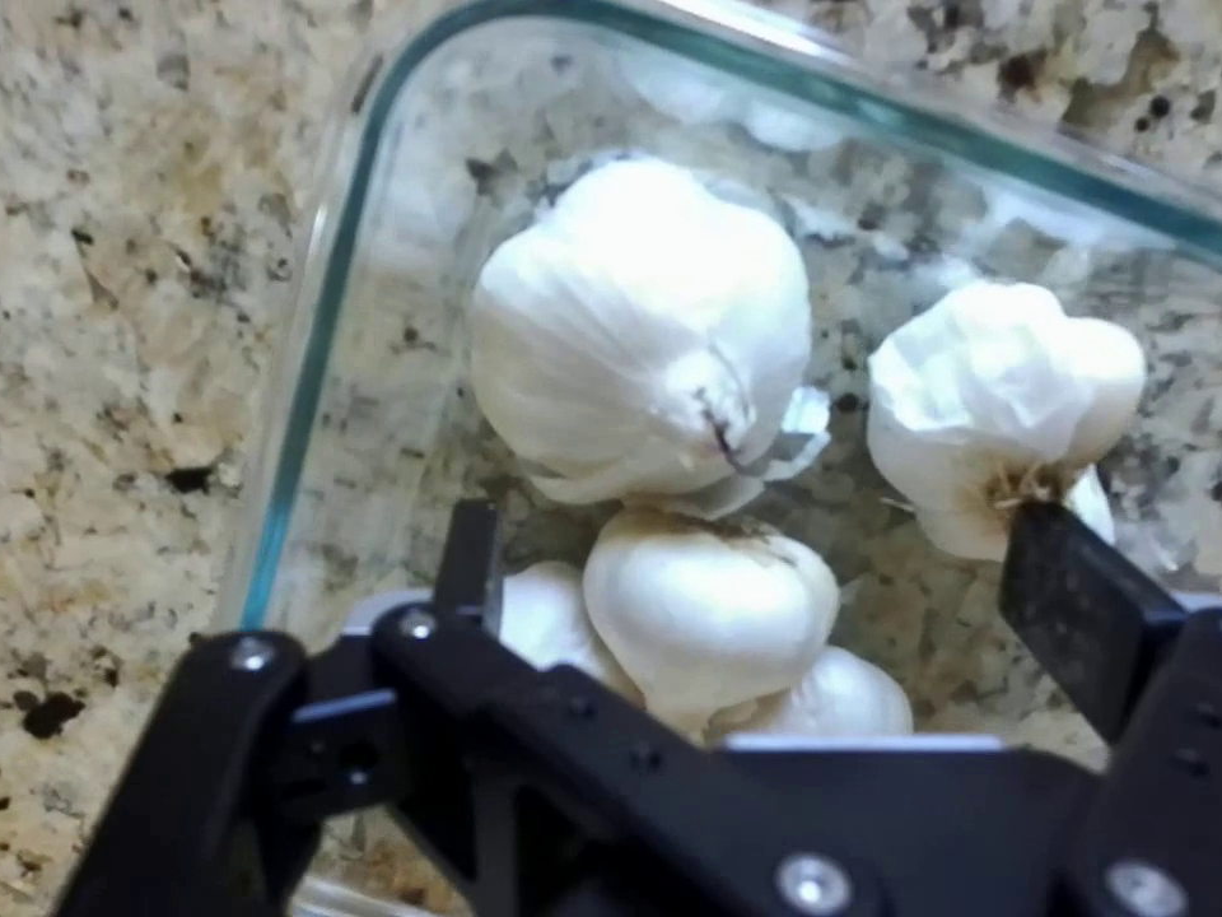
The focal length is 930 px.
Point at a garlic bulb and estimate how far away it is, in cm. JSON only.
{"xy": [1004, 377], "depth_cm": 15.6}
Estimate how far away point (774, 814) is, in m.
0.075
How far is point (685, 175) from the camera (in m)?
0.169
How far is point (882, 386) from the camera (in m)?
0.169
